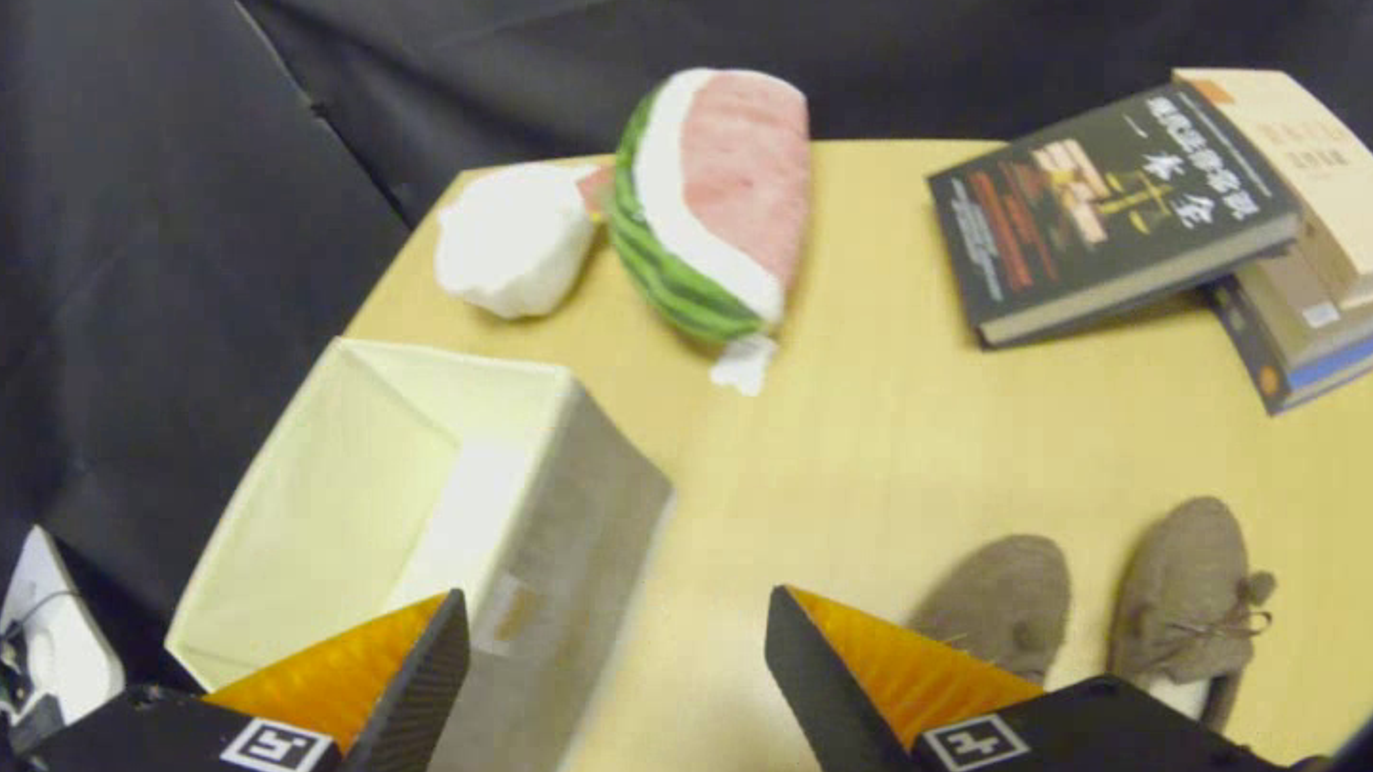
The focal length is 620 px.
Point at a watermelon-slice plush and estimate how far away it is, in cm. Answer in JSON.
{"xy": [714, 155], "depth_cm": 42.7}
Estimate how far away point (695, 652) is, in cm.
31.9
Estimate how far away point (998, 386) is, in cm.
36.7
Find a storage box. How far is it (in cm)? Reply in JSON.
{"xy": [450, 475], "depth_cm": 46.0}
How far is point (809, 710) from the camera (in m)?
0.10
